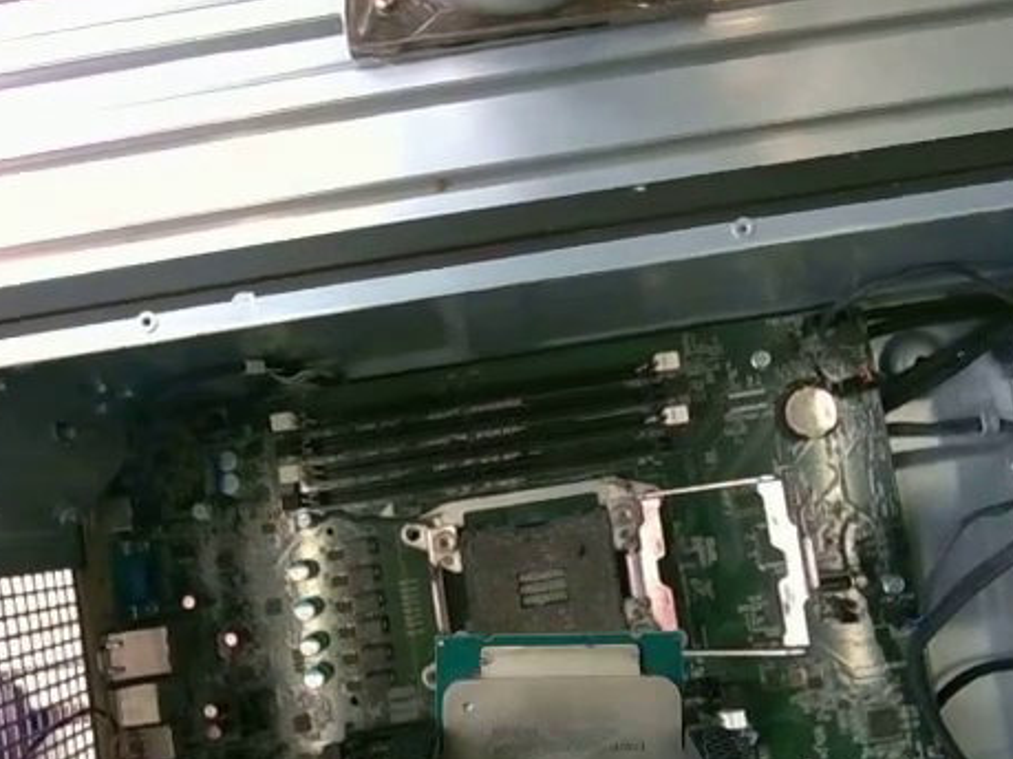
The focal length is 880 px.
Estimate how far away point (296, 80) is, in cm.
38.5
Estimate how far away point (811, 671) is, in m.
0.336
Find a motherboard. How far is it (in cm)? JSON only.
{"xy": [305, 524], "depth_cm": 33.9}
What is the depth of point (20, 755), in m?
0.261
